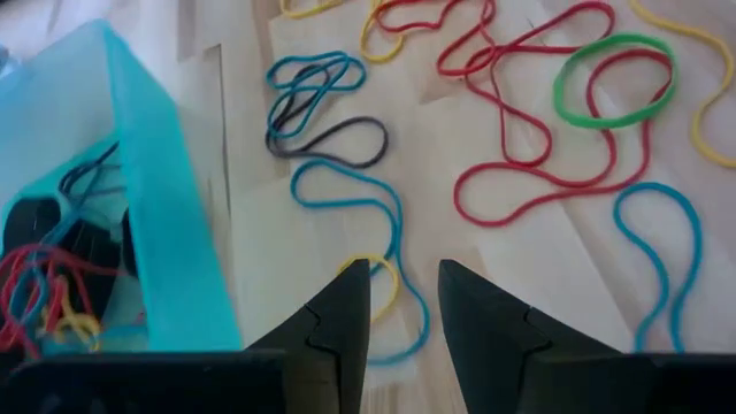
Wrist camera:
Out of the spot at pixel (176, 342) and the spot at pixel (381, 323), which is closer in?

the spot at pixel (176, 342)

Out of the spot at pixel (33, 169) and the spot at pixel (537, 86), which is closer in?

the spot at pixel (537, 86)

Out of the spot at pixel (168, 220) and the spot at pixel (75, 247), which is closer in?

the spot at pixel (168, 220)

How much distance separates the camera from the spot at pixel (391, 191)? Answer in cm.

20.1 cm

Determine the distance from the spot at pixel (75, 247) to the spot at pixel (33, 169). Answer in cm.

12.8 cm

